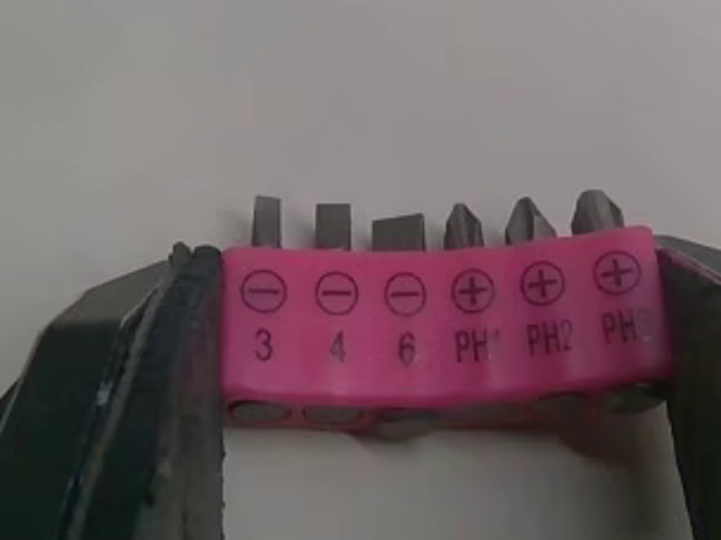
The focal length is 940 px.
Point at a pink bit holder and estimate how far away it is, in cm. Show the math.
Location: (439, 337)
Endpoints: (439, 251), (448, 410)
Apparent span = sqrt((448 - 439)^2 + (410 - 251)^2) = 159 px
True span: about 1.6 cm
Depth = focal length * true span / apparent span = 940 * 1.6 / 159 = 9.5 cm
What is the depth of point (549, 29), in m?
0.129
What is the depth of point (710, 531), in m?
0.085
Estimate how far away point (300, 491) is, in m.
0.091
